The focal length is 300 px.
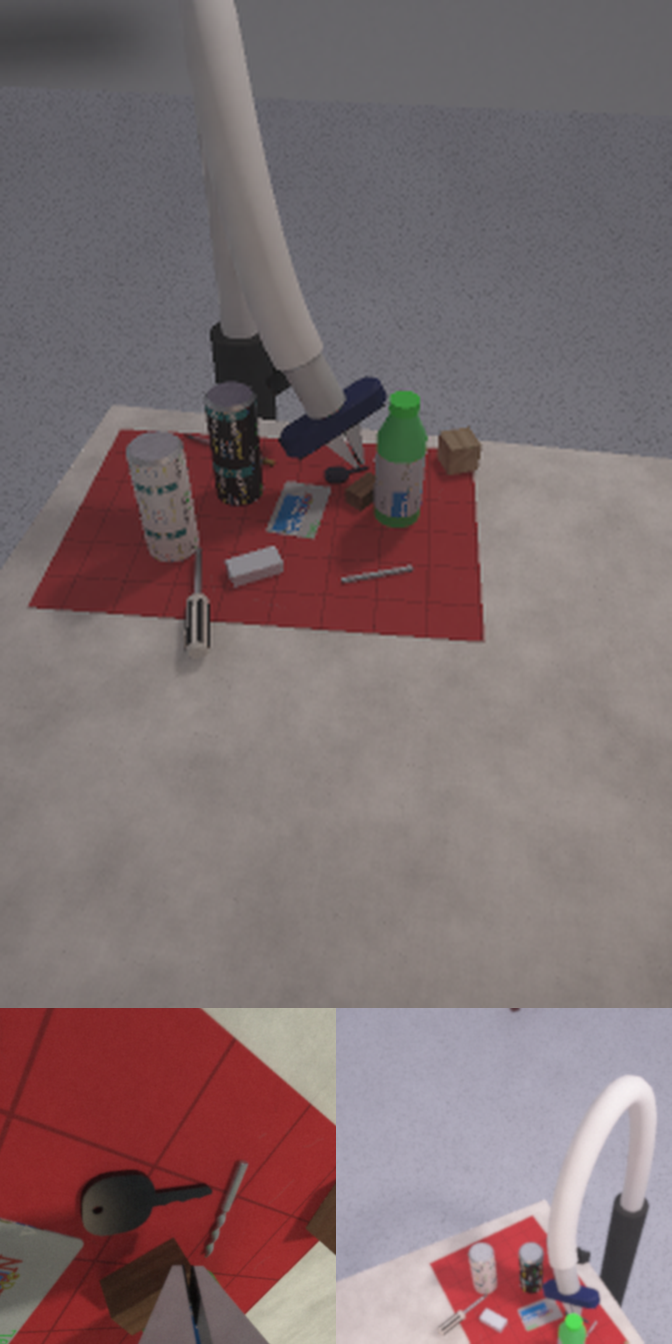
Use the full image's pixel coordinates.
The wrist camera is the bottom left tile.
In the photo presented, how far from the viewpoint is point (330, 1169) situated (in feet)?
0.53

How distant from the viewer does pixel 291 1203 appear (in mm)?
165

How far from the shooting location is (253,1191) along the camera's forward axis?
14.4 centimetres

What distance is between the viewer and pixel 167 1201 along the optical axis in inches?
4.65

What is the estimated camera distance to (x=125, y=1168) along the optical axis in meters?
0.10

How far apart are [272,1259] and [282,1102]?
0.11 meters

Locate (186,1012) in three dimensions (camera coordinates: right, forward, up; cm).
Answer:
(0.5, 8.4, 4.4)

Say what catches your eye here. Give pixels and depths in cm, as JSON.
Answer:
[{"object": "block", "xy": [141, 1285], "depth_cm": 12.5}, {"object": "key", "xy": [128, 1200], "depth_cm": 10.8}]

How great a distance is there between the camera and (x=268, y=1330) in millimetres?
287

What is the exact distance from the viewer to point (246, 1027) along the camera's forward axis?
9.7 centimetres

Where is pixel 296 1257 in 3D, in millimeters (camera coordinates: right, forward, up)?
(89, 208, -57)

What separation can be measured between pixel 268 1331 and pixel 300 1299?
0.05 meters

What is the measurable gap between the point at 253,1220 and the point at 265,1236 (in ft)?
0.07

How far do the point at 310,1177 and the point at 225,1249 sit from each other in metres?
0.06

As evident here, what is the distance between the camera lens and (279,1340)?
0.32m
